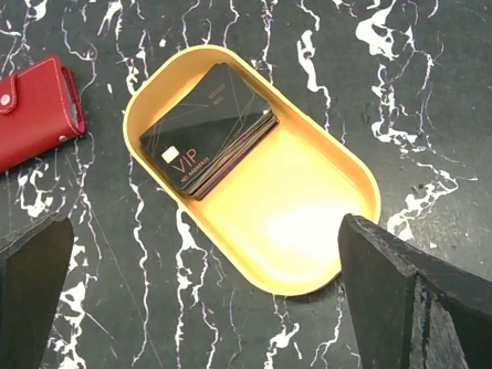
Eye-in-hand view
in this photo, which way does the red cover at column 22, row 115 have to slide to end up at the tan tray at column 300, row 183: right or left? Right.
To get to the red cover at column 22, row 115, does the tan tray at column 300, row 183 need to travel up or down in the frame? Up.
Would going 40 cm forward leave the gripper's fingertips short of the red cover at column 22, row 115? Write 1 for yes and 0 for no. 0
